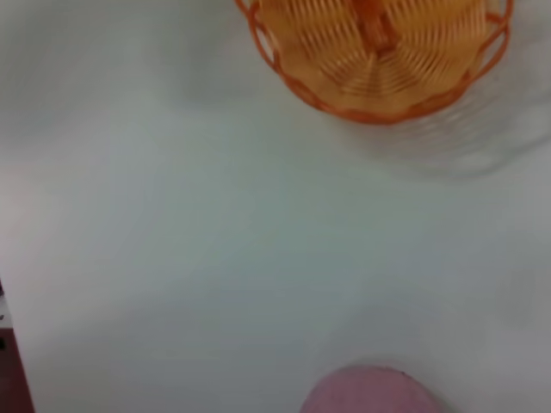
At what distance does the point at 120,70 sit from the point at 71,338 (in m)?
0.156

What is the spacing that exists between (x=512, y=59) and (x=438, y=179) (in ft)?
0.241

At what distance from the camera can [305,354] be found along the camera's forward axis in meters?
0.251

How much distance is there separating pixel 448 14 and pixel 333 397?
0.191 metres

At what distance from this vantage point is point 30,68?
327mm

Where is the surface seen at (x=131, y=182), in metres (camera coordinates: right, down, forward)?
(-0.084, -0.014, 0.292)

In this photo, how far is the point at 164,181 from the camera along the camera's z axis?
11.36 inches

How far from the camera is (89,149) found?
0.303 meters

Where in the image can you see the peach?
(371,392)

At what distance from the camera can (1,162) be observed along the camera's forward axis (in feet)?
1.026

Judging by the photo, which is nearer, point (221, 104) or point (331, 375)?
point (331, 375)

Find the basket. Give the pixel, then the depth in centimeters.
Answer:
(376, 54), 26.8 centimeters

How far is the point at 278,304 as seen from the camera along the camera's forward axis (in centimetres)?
25.9

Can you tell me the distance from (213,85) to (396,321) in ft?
0.535

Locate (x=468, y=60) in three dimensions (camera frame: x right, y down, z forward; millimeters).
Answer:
(85, -67, 239)

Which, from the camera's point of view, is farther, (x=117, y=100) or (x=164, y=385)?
(x=117, y=100)

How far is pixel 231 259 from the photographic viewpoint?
0.270m

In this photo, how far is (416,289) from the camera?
0.814ft
